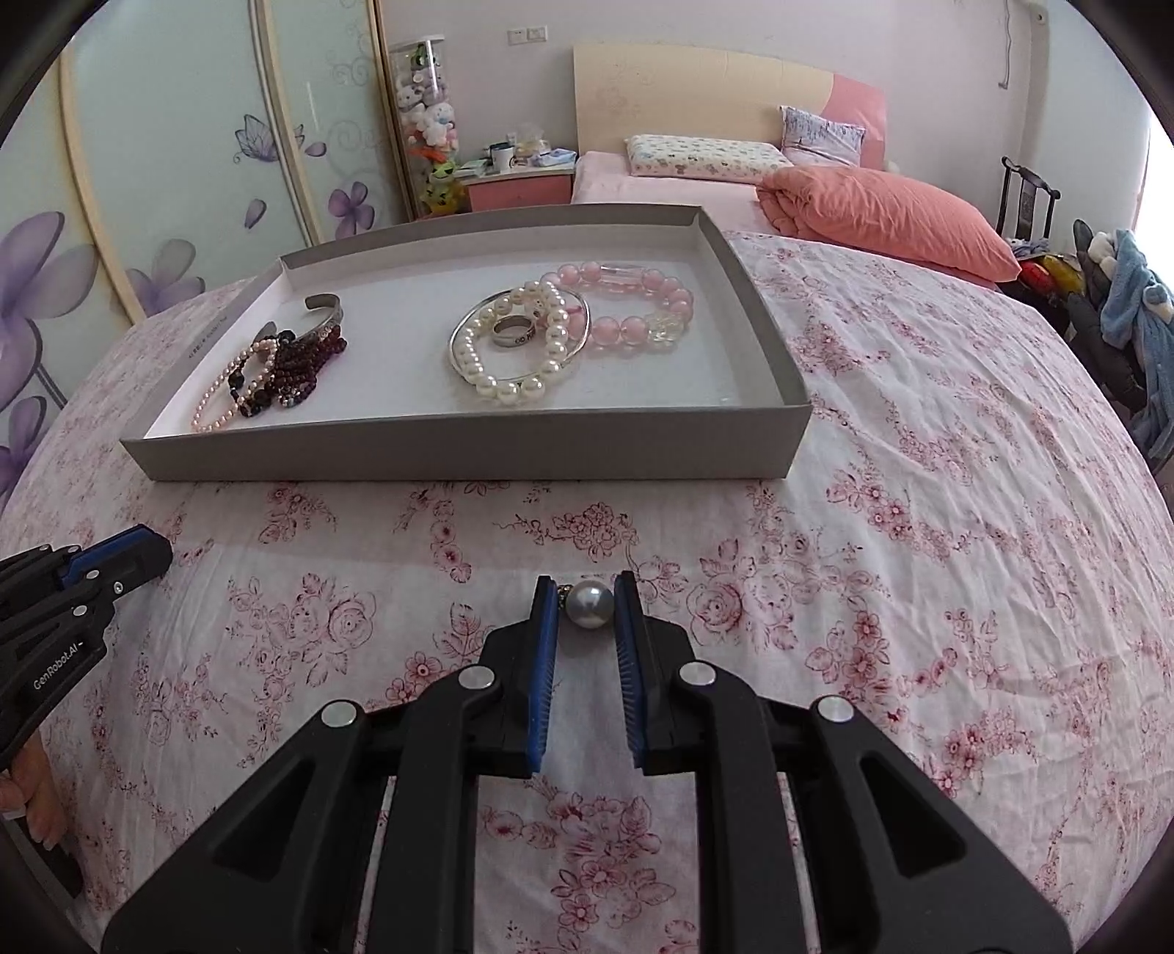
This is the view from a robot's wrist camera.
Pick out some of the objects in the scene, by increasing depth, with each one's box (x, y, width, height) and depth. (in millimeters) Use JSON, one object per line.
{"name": "gray tray", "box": [122, 204, 689, 277], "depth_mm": 177}
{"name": "white pearl bracelet", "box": [449, 281, 141, 124], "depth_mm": 185}
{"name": "dark red bead bracelet", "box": [239, 325, 108, 92], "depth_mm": 201}
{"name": "pink bead bracelet", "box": [541, 262, 153, 86], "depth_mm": 205}
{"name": "pink pillow", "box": [762, 166, 258, 117], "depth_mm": 766}
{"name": "white patterned pillow", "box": [627, 134, 164, 51], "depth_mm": 1356}
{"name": "white patterned pillow", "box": [781, 106, 86, 61], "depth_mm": 1374}
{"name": "pink nightstand", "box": [464, 166, 111, 46], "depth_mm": 1567}

